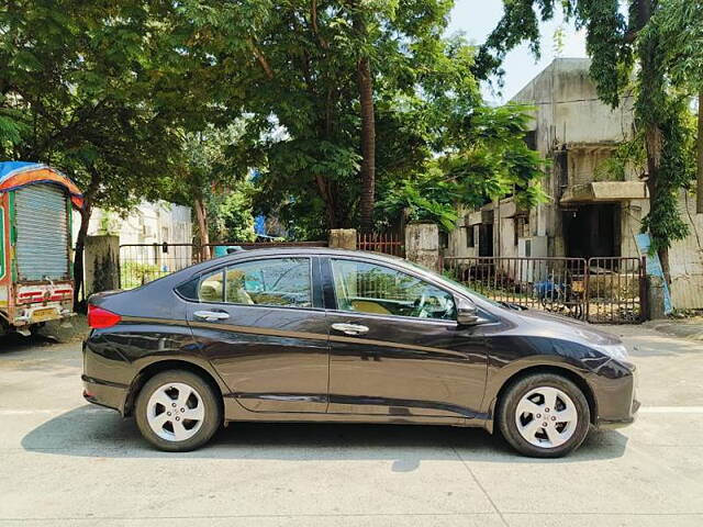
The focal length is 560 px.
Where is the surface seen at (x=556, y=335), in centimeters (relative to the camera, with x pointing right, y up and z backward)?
(158, -56, -429)

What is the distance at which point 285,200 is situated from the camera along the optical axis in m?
13.9

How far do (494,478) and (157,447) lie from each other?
2.57 meters

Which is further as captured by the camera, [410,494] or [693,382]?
[693,382]

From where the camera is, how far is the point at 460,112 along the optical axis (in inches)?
479

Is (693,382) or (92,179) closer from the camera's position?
(693,382)

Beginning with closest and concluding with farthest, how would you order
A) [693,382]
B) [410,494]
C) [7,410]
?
[410,494] < [7,410] < [693,382]

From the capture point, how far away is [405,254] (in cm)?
1074

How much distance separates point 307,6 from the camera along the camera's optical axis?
35.3 ft

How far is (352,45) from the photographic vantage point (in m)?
9.86

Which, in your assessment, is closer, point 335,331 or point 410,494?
point 410,494

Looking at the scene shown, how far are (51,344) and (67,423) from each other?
5.22 m

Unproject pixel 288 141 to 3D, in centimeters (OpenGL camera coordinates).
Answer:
(-131, 254, -1151)

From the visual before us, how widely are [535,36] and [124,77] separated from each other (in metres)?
9.75

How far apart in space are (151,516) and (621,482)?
123 inches

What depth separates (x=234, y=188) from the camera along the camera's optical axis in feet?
55.0

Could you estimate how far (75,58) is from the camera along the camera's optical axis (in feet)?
37.3

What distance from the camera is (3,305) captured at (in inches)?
323

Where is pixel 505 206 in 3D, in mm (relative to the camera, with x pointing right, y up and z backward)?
(6325, 2318, -22750)

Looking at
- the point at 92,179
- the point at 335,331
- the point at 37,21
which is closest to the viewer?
the point at 335,331

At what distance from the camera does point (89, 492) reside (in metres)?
3.65

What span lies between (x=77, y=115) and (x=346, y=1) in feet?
21.7

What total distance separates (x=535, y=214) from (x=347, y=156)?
10721mm
